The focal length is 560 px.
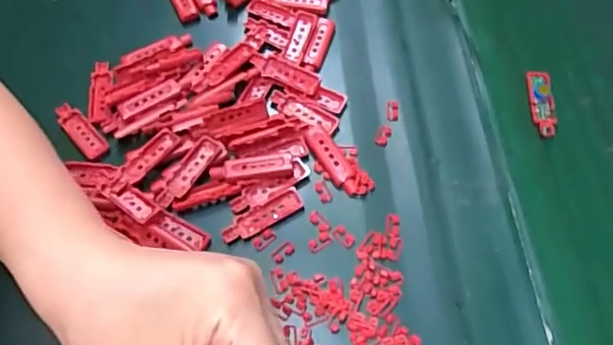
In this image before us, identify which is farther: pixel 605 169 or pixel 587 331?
pixel 605 169

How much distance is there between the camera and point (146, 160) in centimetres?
37.5

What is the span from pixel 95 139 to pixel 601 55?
383mm

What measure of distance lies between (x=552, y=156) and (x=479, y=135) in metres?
0.056

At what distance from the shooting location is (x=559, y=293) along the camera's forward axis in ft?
1.125

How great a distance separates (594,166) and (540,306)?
118 mm

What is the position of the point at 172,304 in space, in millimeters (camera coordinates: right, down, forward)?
(-50, 50, 215)

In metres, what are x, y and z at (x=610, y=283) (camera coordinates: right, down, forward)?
(0.195, 0.070, 0.349)

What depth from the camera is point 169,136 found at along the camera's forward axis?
0.383 m

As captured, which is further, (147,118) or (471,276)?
(147,118)

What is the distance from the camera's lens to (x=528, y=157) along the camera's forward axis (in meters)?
0.383

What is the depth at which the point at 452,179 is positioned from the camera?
365 mm

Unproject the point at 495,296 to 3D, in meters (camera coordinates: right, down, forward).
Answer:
(0.114, 0.073, 0.330)

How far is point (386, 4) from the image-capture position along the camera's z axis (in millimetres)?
445

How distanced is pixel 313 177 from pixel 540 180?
0.157 m

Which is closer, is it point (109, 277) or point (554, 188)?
point (109, 277)

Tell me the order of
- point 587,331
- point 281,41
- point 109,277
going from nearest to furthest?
1. point 109,277
2. point 587,331
3. point 281,41

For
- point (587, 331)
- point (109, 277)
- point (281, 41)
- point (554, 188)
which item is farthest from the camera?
point (281, 41)

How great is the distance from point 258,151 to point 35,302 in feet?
0.597

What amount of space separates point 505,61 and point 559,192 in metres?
0.122

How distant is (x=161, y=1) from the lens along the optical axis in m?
0.468

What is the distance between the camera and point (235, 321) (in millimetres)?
210

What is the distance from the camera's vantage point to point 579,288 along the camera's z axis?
13.59 inches
